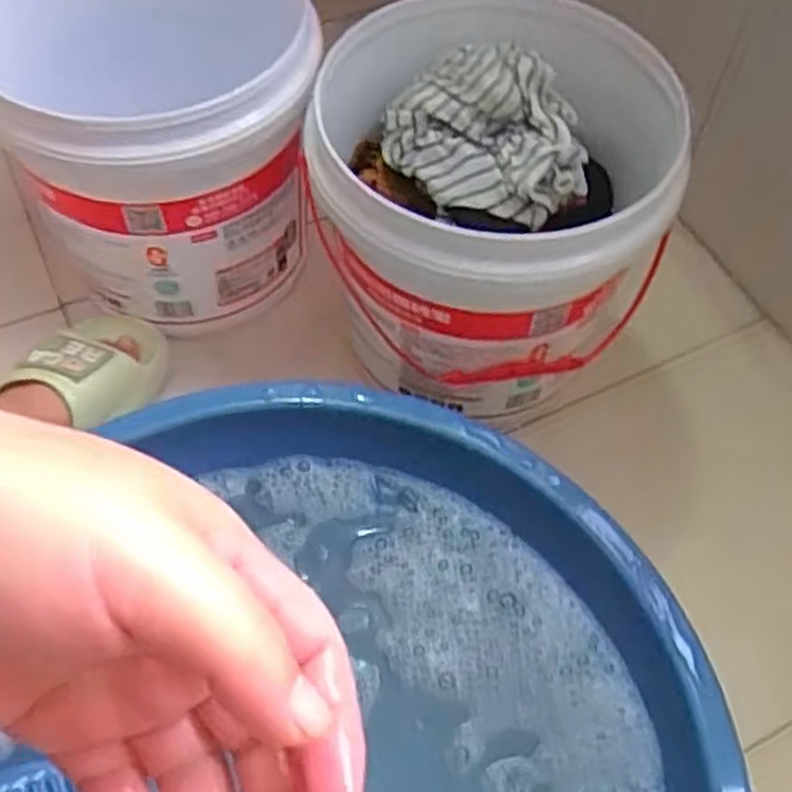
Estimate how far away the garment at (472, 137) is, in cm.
63.0
